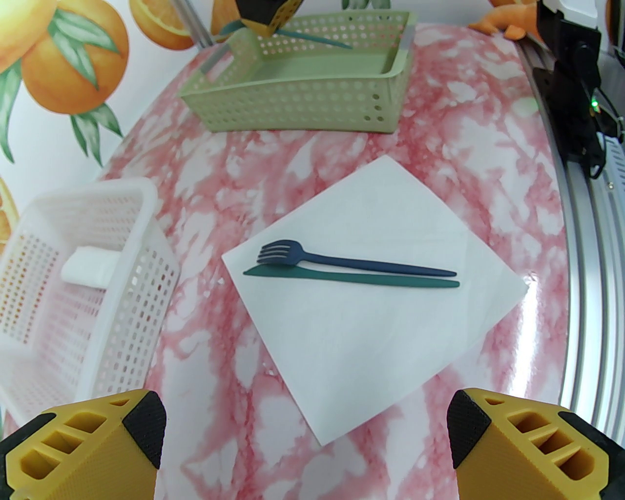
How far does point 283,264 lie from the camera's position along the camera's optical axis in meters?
0.295

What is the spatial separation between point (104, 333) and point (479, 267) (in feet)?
0.959

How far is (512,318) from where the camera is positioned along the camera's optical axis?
0.215 metres

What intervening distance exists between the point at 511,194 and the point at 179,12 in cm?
81.5

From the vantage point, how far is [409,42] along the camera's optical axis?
0.955 ft

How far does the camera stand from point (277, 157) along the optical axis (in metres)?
0.372

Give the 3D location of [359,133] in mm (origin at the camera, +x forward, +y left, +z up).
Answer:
(356, -62, 134)

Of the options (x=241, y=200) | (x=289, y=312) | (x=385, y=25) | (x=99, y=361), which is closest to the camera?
(x=99, y=361)

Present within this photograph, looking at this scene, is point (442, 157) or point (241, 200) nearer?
point (442, 157)

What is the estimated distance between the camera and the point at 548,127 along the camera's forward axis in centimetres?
28.7

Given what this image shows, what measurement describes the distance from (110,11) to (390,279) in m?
0.730

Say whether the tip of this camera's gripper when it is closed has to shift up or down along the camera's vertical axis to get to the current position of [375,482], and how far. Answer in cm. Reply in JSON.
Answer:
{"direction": "down", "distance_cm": 12.0}

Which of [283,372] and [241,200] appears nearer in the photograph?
[283,372]

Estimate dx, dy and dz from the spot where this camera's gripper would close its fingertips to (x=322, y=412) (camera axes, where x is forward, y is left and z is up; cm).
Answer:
(13.4, -1.8, -7.5)

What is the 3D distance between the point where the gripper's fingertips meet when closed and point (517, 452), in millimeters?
68

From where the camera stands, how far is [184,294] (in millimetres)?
317

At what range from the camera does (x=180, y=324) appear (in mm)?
300

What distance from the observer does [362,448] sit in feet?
0.671

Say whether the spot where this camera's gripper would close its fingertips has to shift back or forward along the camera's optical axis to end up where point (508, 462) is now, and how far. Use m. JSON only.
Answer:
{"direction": "back", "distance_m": 0.038}

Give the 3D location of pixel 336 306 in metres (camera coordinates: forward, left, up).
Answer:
(0.264, -0.026, -0.044)

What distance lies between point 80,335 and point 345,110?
16.34 inches

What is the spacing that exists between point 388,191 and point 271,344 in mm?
176

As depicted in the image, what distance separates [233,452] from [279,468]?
4.1 cm

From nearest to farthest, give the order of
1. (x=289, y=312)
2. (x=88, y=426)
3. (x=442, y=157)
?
(x=88, y=426)
(x=289, y=312)
(x=442, y=157)

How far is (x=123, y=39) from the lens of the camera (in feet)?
1.638

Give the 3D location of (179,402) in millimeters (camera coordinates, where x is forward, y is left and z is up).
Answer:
(260, 114, -137)

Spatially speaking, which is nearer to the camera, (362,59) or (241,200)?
(241,200)
